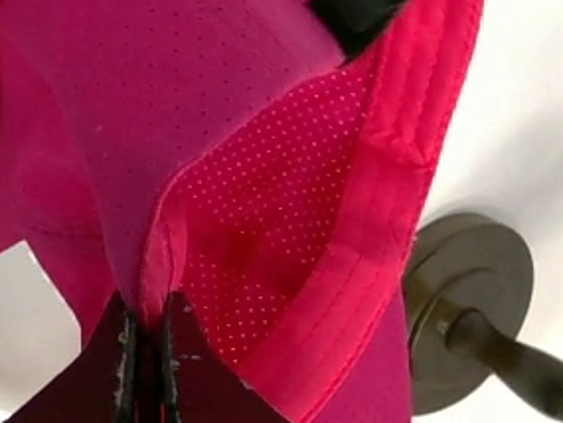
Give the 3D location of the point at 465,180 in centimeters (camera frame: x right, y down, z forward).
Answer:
(12.0, -2.0, 54.1)

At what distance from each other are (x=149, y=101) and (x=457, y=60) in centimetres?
10.2

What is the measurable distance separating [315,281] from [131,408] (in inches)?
4.80

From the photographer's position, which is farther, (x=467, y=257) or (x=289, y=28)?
(x=467, y=257)

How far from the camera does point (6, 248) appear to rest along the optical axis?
288mm

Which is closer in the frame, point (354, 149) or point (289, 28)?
point (289, 28)

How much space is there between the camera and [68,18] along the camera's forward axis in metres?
0.14

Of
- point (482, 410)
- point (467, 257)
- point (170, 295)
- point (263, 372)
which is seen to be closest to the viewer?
point (170, 295)

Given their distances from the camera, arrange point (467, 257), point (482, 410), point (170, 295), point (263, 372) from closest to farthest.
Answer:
point (170, 295) < point (263, 372) < point (467, 257) < point (482, 410)

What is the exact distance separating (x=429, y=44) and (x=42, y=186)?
10.9 cm

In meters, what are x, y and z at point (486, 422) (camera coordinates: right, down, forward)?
(0.170, 0.177, 0.681)

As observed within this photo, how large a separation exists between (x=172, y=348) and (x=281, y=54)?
59 mm

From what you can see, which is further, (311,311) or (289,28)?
(311,311)

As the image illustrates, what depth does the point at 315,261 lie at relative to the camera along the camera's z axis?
208 millimetres

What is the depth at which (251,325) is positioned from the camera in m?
0.20

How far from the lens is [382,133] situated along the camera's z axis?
0.696 feet

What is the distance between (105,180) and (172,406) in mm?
56

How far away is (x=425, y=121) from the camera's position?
21.2 centimetres

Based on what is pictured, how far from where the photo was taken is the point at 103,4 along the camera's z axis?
14.1 cm

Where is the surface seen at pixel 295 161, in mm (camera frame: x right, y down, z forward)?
(3, -13, 205)

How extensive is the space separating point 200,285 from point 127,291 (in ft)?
0.22

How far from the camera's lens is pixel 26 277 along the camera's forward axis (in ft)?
1.03

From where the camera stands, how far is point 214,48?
0.14 metres
